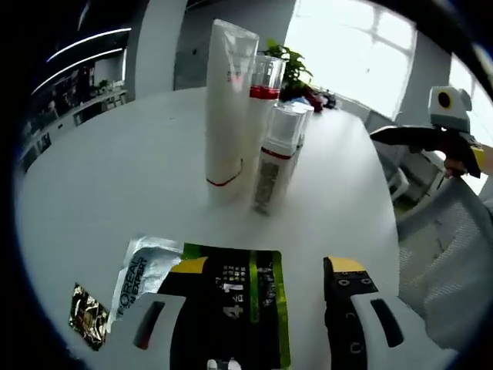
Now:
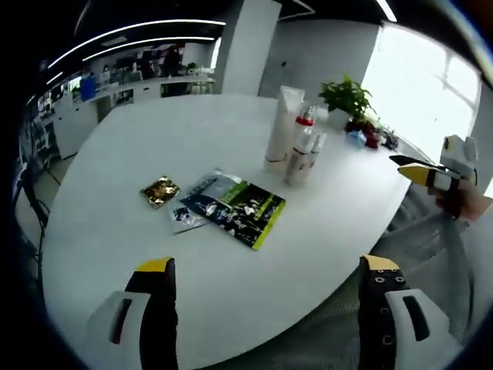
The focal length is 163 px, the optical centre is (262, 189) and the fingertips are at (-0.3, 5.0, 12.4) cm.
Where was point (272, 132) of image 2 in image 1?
[207, 135]
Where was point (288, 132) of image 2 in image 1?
[239, 123]
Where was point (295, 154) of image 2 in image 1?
[268, 160]
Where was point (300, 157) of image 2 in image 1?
[283, 164]
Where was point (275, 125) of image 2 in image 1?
[209, 122]
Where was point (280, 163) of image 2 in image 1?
[234, 180]
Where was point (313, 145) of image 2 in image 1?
[299, 135]
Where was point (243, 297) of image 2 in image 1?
out of view
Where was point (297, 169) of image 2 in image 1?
[281, 185]
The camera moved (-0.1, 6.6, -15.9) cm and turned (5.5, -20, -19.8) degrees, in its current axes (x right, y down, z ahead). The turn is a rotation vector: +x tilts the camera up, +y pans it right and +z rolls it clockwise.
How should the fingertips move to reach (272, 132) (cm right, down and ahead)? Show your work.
Match in image 1: (207, 135)
Lens distortion: too large to triangulate
Estimated depth ≈ 29.8 cm
Right of the camera ≈ 1.8 cm
Down from the camera ≈ -11.0 cm
From the fingertips = (right, down, depth) - fingertips = (1.8, -11.0, 29.8) - (-0.3, 5.0, 12.4) = (2.1, -16.0, 17.4) cm
If I closed now, would that point be between the fingertips? no
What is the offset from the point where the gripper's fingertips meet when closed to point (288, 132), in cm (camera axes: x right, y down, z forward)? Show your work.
Match in image 1: (239, 123)
Lens distortion: small
Without the rotation = (239, 123) rotated by (-5.5, 20, 19.8) degrees = (317, 144)
Disparity in x = 317 - 288 = 29 px
Pixels from centre = 317 - 262 = 55 px
Depth = (focal length × move right - pixels from centre × move ahead) / disparity = (163 × (-0.1) - 55 × (-15.9)) / 29 = (-16.3 - (-874.5)) / 29 = 858.2 / 29 = 29.6 cm
Right of the camera ≈ 4.9 cm
Down from the camera ≈ -10.8 cm
From the fingertips = (right, down, depth) - fingertips = (4.9, -10.8, 29.6) - (-0.3, 5.0, 12.4) = (5.2, -15.8, 17.2) cm
If I closed now, would that point be between the fingertips? no
